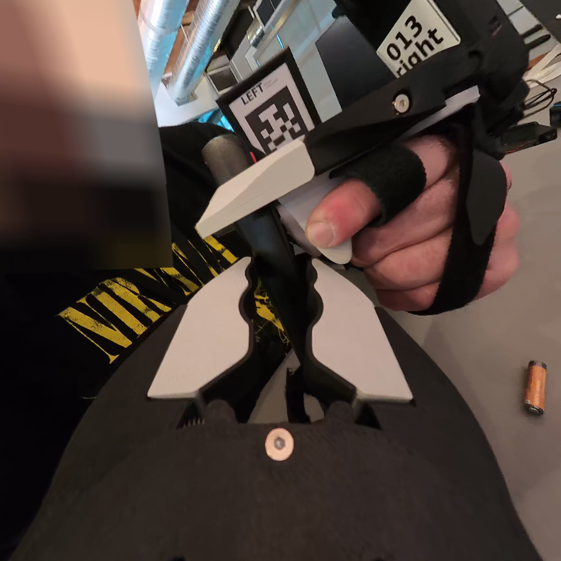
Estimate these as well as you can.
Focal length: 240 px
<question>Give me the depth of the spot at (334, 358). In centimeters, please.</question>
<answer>7.3 cm, roughly.</answer>
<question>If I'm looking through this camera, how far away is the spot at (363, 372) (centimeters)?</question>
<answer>Roughly 6.9 cm.</answer>
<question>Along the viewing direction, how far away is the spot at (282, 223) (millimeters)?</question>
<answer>I'd estimate 119 mm.</answer>
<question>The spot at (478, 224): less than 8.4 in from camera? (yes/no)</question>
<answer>yes</answer>
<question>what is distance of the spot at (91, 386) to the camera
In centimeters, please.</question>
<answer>About 24.3 cm from the camera.</answer>
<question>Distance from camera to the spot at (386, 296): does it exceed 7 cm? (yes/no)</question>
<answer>yes</answer>
